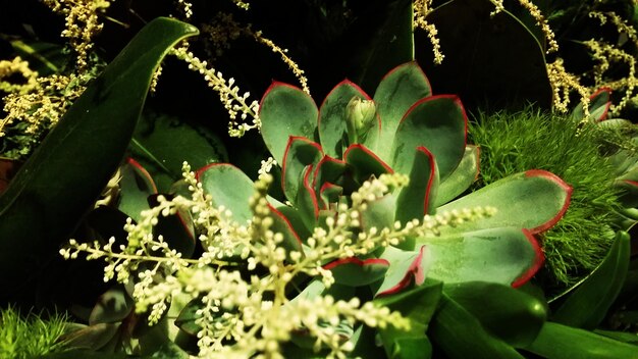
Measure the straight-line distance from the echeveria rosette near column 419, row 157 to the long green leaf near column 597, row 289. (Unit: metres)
0.094
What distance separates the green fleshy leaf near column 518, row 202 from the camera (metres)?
0.412
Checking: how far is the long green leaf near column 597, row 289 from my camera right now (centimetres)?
39.4
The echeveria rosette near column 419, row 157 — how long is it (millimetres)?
142
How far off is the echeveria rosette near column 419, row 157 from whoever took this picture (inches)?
15.5
